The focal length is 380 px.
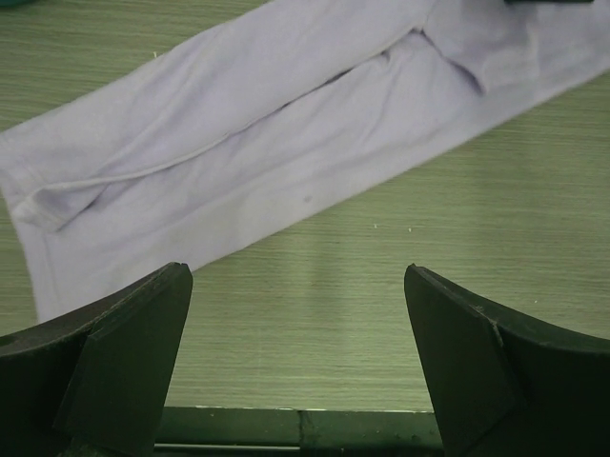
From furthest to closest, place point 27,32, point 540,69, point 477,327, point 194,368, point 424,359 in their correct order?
point 540,69, point 27,32, point 194,368, point 424,359, point 477,327

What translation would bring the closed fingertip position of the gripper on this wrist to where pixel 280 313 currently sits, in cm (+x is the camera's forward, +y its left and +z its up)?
(20.0, 2.0, -5.9)

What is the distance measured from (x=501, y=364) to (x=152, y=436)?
10.2 centimetres

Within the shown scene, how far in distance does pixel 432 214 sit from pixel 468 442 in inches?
11.58

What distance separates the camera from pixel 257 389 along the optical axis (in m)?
0.34

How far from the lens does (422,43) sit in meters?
0.39

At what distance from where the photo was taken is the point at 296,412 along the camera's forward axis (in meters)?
0.34

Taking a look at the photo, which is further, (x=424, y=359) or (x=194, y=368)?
(x=194, y=368)

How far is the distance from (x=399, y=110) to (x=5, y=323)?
16.47 inches

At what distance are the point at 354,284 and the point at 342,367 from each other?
7.8 centimetres

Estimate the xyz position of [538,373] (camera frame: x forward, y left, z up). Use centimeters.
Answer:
(6.8, -4.3, -2.6)

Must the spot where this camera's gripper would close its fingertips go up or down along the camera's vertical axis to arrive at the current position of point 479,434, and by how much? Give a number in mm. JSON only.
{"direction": "down", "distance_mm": 31}

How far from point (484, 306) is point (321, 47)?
35.0 cm

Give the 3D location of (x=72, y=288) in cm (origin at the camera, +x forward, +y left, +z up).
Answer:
(33.9, 21.3, -5.3)

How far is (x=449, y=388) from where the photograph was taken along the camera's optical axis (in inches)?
4.26

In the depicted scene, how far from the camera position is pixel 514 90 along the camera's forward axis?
391 millimetres

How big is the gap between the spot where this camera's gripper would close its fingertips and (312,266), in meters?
0.21

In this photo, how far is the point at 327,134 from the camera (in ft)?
1.20

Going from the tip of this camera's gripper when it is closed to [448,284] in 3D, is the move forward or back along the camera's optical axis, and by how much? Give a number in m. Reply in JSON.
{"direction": "back", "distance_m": 0.028}

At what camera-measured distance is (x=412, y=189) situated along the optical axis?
371 mm

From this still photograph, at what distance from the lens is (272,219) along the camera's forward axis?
14.03 inches

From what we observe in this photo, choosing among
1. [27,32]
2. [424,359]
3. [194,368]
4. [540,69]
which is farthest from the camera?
[540,69]

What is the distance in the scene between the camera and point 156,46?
371 mm

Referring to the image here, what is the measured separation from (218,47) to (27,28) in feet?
0.61

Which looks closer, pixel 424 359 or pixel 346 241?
pixel 424 359

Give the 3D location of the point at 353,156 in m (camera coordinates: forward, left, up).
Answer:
(0.365, -0.046, 0.072)

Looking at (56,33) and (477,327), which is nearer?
(477,327)
